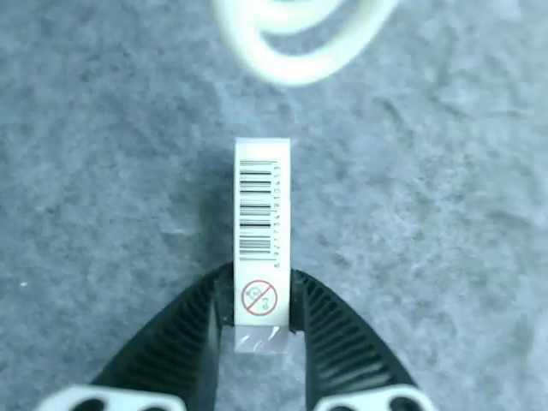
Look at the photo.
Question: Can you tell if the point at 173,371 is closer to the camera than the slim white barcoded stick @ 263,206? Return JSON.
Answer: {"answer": true}

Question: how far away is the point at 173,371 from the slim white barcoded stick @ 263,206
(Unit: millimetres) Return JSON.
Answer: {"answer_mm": 46}

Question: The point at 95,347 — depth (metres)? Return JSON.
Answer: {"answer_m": 0.132}

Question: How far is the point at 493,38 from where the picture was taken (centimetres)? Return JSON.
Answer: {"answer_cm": 12.7}

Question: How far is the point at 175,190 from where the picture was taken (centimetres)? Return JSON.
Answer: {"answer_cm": 12.7}

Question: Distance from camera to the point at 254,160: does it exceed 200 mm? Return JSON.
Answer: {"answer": false}

